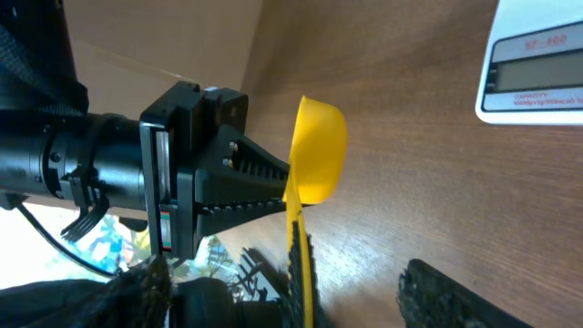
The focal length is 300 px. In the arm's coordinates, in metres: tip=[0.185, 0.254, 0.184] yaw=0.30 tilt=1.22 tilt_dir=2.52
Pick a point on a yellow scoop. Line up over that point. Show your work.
Yellow scoop: pixel (319, 141)
Spot straight below the gripper: (303, 272)
Gap right in the picture ~ -0.025 m (as if seen from straight overhead; perspective puts the point's pixel right of the landing spot)
Gap up in the picture ~ 0.068 m
Picture right, in the arm's axes = (cos(yaw), sin(yaw)) = (cos(0.30), sin(0.30)) = (0.955, 0.296)
Picture up, in the arm's axes = (-sin(yaw), cos(yaw)) = (-0.296, 0.955)
Move = gap right * picture right + gap up * picture up = -0.025 * (0.955, 0.296) + 0.068 * (-0.296, 0.955) = (-0.044, 0.058) m
Target = tip + move = (0.185, 0.254) + (-0.044, 0.058) = (0.141, 0.312) m
Distance to move = sqrt((-0.044)**2 + 0.058**2) = 0.073 m
Already lined up (within 0.02 m)? 0.073 >= 0.02, so no
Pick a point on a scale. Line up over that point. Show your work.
Scale: pixel (531, 81)
Spot straight below the gripper: (303, 272)
Gap right in the picture ~ 0.033 m
Gap up in the picture ~ 0.130 m
Picture right, in the arm's axes = (cos(yaw), sin(yaw)) = (cos(0.30), sin(0.30)) = (0.955, 0.296)
Picture up, in the arm's axes = (-sin(yaw), cos(yaw)) = (-0.296, 0.955)
Move = gap right * picture right + gap up * picture up = 0.033 * (0.955, 0.296) + 0.130 * (-0.296, 0.955) = (-0.007, 0.134) m
Target = tip + move = (0.185, 0.254) + (-0.007, 0.134) = (0.178, 0.388) m
Distance to move = sqrt((-0.007)**2 + 0.134**2) = 0.134 m
Already lined up (within 0.02 m)? 0.134 >= 0.02, so no
